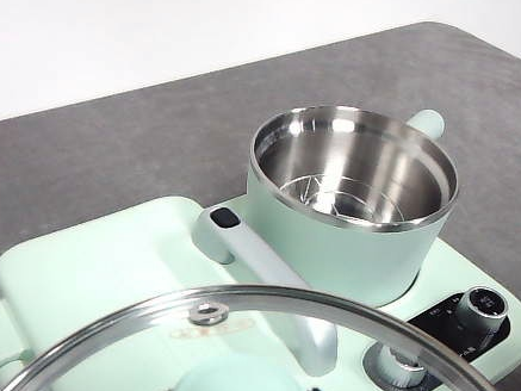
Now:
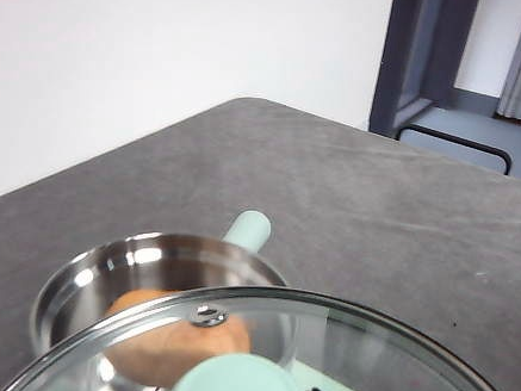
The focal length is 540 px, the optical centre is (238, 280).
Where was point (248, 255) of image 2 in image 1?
[423, 138]
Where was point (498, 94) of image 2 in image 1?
out of view
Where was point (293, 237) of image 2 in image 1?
[455, 156]
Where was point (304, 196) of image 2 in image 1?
[474, 123]
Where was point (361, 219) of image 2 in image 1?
out of view
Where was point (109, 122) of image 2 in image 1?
[305, 23]
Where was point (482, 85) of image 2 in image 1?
out of view
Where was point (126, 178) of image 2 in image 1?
[310, 77]
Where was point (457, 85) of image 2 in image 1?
out of view
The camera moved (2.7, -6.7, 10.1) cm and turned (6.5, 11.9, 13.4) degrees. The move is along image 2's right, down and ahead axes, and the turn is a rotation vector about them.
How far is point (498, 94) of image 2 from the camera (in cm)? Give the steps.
Match in image 1: out of view, so can't triangulate
Estimated depth ~ 316.6 cm
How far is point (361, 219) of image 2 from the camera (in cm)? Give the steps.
Match in image 1: out of view, so can't triangulate
Estimated depth ~ 68.9 cm
